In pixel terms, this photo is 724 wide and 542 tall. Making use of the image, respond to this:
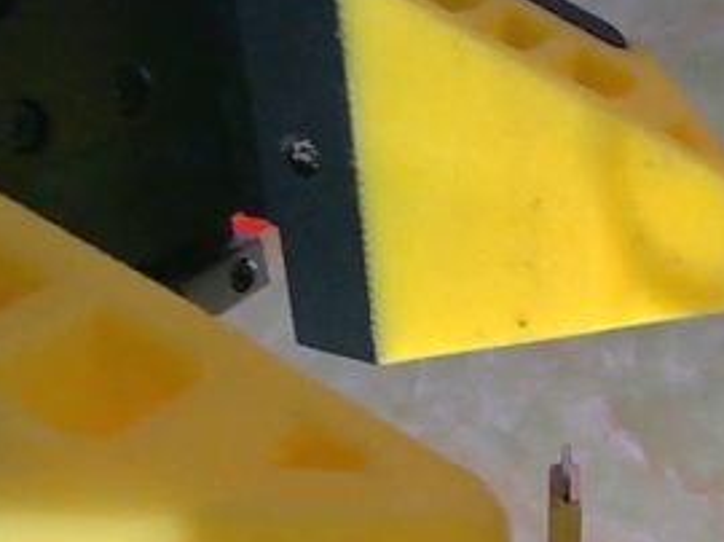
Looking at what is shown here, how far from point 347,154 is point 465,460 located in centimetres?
26.1

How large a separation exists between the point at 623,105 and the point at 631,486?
9.37 inches

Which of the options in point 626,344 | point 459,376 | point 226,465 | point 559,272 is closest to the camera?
point 226,465

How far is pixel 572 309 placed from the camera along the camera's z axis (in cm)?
13.4

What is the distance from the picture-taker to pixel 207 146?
157 millimetres

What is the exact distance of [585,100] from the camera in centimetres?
12.2

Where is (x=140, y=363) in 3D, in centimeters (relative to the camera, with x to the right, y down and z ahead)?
(-1.5, 0.6, 7.3)

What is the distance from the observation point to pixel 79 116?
0.450 feet

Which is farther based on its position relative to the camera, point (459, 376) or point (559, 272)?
point (459, 376)

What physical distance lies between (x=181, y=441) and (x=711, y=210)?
0.246ft

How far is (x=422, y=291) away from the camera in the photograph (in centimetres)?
14.9

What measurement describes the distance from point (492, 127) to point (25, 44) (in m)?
0.054

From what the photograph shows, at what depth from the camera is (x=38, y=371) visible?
7.0 centimetres

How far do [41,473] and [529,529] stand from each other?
0.316 metres

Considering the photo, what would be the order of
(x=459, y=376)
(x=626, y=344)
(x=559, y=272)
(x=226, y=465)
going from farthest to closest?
(x=459, y=376) → (x=626, y=344) → (x=559, y=272) → (x=226, y=465)

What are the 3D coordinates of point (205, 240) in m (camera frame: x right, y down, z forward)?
(-0.024, -0.004, 0.173)

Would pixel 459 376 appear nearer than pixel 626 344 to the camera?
No

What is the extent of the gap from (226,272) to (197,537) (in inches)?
4.59

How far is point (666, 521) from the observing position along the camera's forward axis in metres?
0.320

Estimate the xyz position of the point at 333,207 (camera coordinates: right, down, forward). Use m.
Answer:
(-0.003, -0.009, 0.152)

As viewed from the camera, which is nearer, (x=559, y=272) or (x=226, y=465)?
(x=226, y=465)

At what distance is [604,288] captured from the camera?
0.130 metres

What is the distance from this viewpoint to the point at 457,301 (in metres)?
0.145
